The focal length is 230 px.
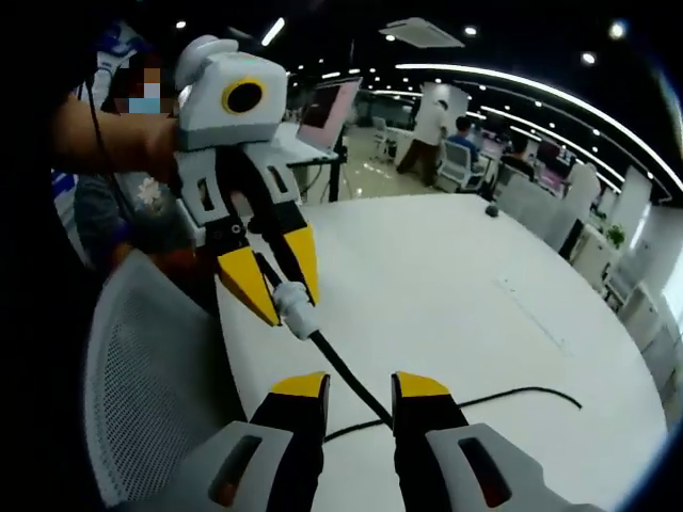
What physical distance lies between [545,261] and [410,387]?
2.957ft

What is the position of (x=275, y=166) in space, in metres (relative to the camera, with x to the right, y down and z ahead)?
(-0.057, -0.073, 0.151)

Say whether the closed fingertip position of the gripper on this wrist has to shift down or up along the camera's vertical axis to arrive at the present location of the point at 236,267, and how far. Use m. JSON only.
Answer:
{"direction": "up", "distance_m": 0.061}

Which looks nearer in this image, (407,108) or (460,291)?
(460,291)

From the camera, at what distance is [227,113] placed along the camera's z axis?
10.0 cm

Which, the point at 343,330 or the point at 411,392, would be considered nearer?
the point at 411,392

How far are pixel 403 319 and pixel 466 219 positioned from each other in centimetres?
58.1

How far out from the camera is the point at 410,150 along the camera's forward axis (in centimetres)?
322.9

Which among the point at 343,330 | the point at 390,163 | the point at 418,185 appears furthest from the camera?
the point at 390,163

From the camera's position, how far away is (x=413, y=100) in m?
4.271

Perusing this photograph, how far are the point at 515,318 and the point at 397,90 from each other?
236.34 inches

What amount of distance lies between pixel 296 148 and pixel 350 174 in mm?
2756

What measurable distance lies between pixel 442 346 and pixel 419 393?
0.948 feet

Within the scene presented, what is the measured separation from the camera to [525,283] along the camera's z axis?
497 mm

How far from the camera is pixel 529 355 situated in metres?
0.315

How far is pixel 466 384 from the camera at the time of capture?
0.276m

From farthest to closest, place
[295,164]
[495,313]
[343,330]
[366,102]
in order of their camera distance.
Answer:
[366,102] → [295,164] → [495,313] → [343,330]

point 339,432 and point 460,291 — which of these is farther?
point 460,291

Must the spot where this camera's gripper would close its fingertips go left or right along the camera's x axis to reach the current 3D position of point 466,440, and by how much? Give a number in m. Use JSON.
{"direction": "right", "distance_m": 0.031}

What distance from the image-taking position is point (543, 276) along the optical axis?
542 millimetres

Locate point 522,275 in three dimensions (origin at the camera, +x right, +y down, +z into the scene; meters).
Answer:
(0.500, 0.031, 0.522)

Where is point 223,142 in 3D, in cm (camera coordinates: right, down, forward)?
(-8.9, -8.5, 12.1)

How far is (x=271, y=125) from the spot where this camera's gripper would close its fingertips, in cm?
17.6

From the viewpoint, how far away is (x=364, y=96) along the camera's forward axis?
4.316 meters

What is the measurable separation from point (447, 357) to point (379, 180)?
3126 millimetres

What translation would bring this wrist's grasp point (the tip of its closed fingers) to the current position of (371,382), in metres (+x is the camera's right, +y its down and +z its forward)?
(0.023, 0.097, 0.149)

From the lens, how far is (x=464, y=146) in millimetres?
2242
